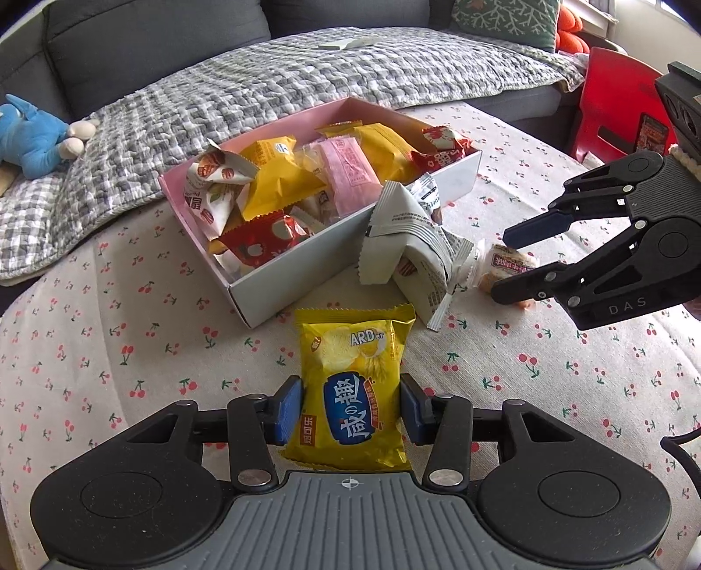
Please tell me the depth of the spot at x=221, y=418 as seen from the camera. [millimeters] About 89mm.
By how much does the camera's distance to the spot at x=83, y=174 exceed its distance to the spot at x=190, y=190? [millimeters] About 63mm.
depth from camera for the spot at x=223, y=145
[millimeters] About 298mm.
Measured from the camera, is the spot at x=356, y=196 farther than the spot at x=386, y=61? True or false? False.
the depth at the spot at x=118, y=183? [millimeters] About 293mm.
